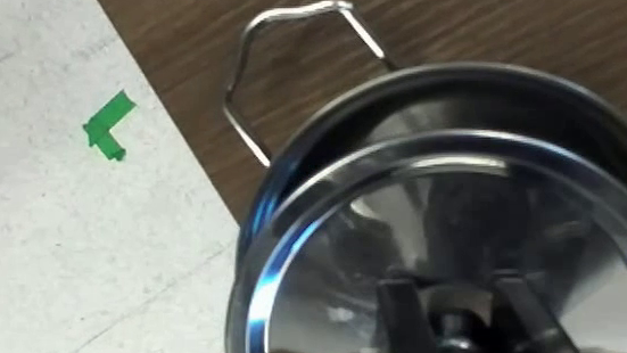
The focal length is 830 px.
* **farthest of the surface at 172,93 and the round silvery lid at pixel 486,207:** surface at 172,93
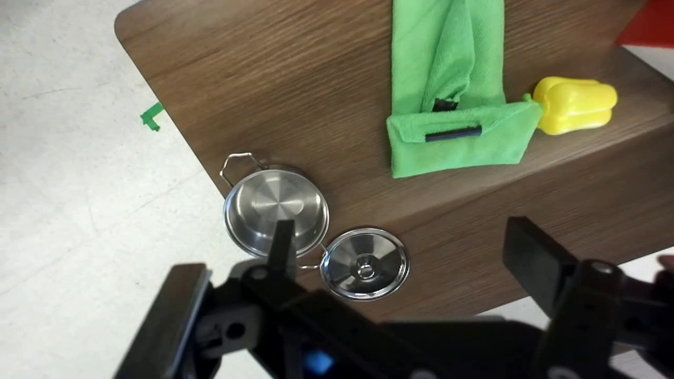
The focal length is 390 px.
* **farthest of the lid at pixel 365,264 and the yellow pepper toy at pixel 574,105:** lid
